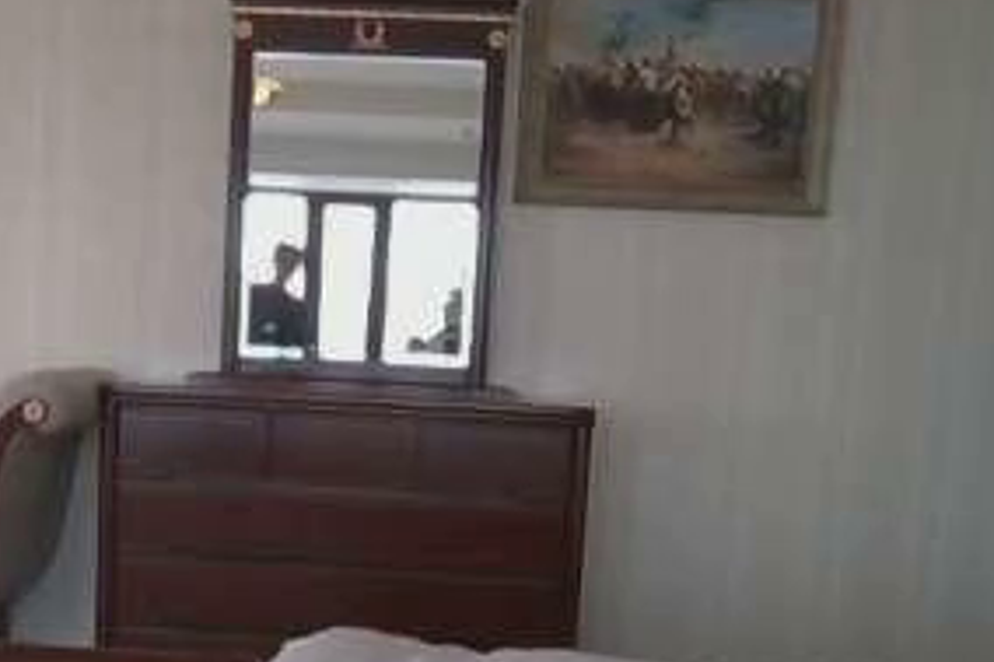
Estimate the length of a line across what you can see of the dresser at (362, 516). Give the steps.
True size ~ 111.9 cm
Edge pixels: (104, 511), (583, 522)
Size in the image = sqrt((583 - 104)**2 + (522 - 511)**2) = 479 px
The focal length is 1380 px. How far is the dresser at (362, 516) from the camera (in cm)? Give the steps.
Distance = focal length * true size / size in the image = 1380 * 111.9 / 479 = 322.4 cm
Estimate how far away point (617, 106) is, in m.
3.522
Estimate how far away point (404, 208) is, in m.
3.566
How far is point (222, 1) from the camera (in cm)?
354.2
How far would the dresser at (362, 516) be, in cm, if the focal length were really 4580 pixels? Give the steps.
Distance = focal length * true size / size in the image = 4580 * 111.9 / 479 = 1069.9 cm
